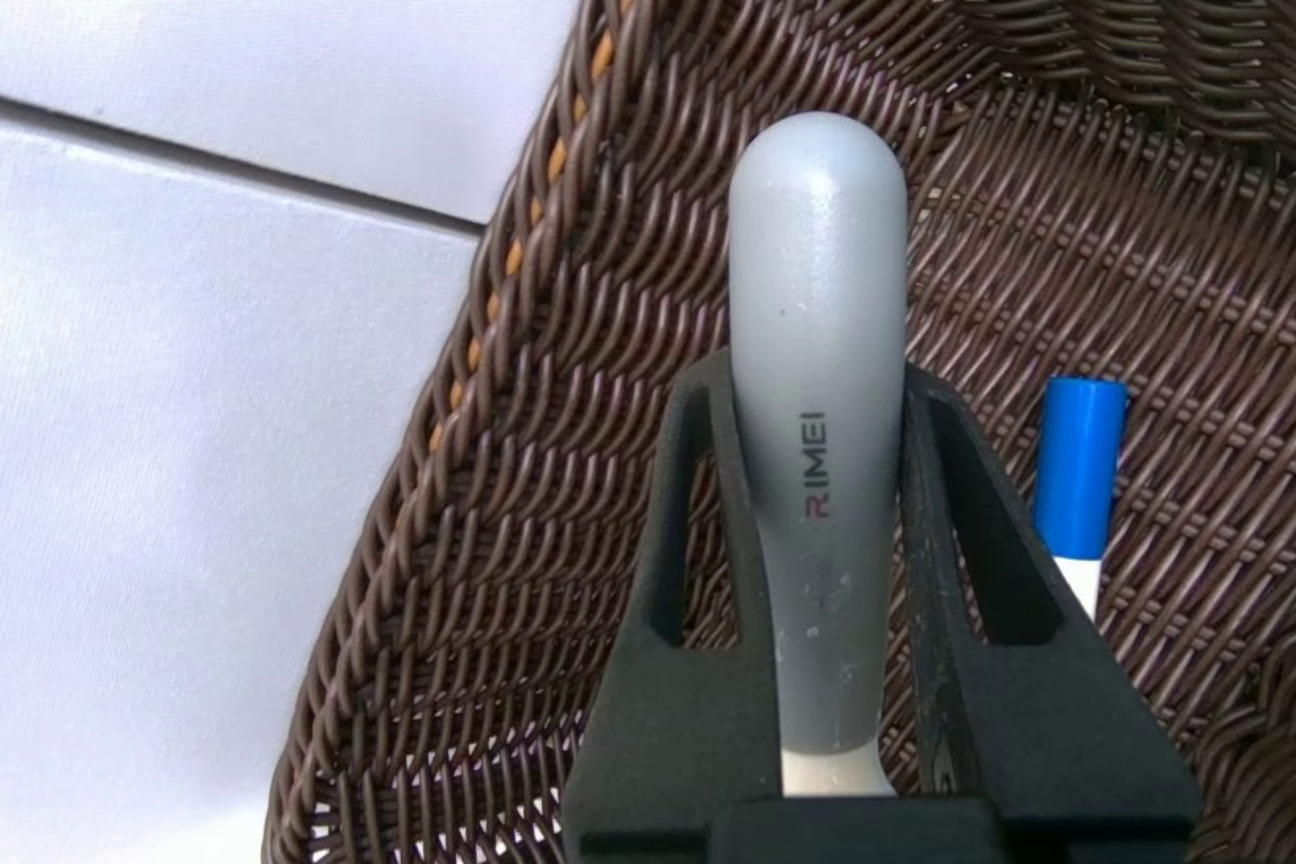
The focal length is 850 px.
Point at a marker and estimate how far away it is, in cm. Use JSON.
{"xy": [1087, 400], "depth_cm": 17.9}
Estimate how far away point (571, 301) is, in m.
0.18
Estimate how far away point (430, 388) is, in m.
0.18
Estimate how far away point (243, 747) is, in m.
0.21
